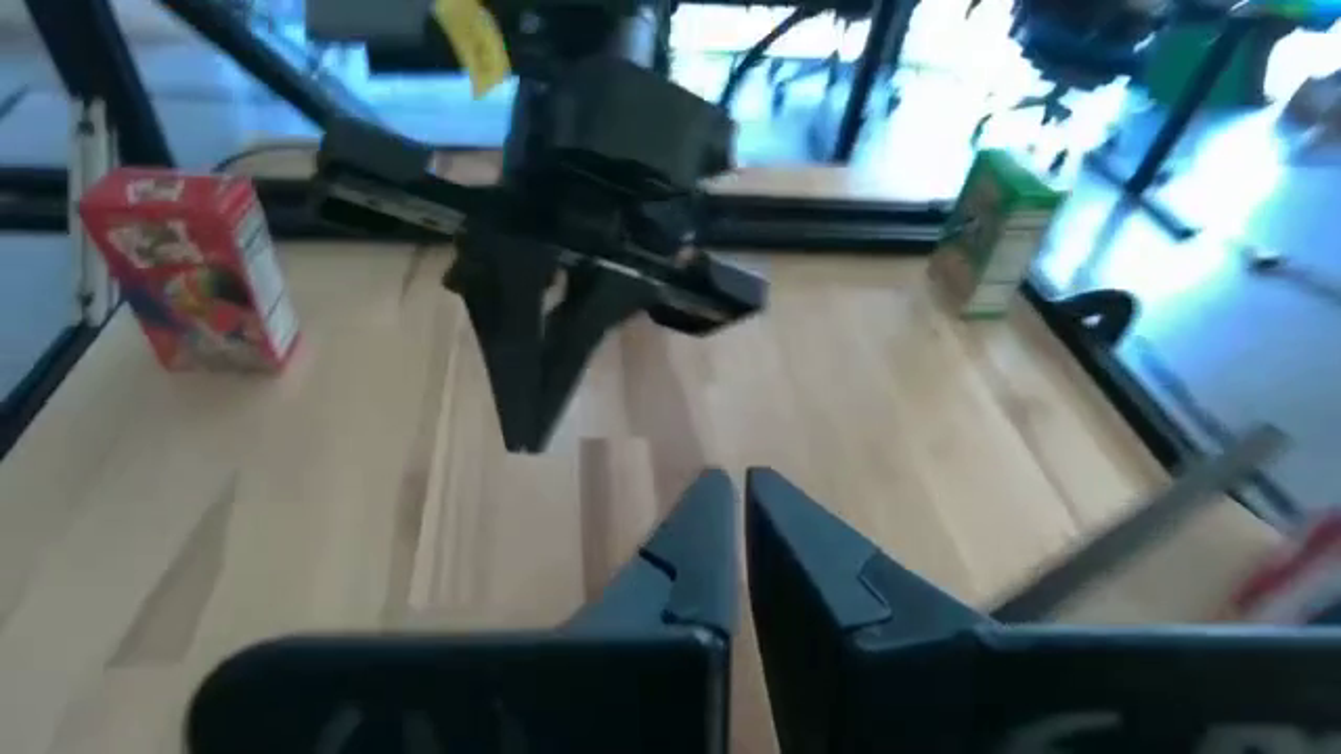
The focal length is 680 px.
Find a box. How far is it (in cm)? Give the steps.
Location: (174, 227)
Edge pixels: (156, 169), (223, 368)
Apparent span = √((223 − 156)² + (368 − 169)²) = 210 px
Real span ≈ 12.5 cm
Distance from the camera = focal length × real span ÷ apparent span = 680 × 12.5 ÷ 210 = 40.5 cm
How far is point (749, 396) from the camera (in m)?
0.486
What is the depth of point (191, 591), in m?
0.332
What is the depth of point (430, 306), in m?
0.516
